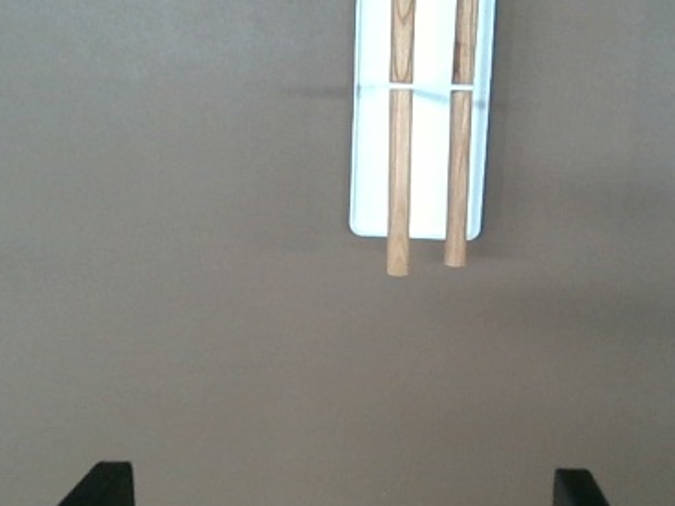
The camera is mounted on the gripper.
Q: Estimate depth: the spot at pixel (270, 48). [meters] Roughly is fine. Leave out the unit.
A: 0.56
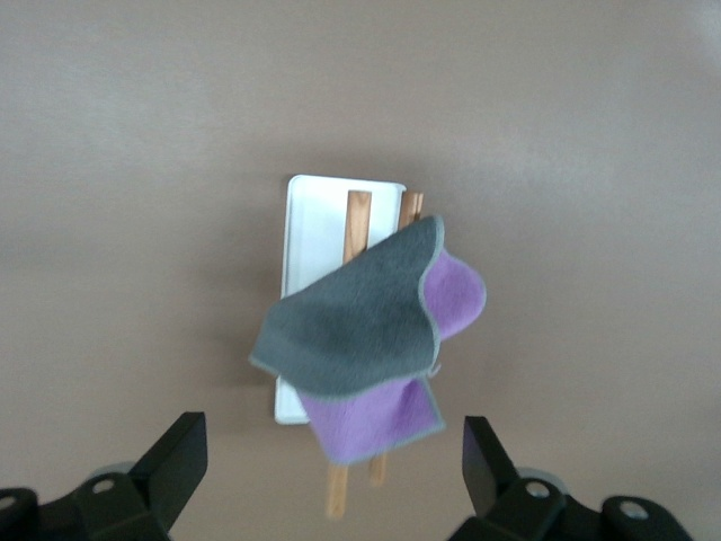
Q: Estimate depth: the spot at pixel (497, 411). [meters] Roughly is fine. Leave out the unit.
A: 0.49
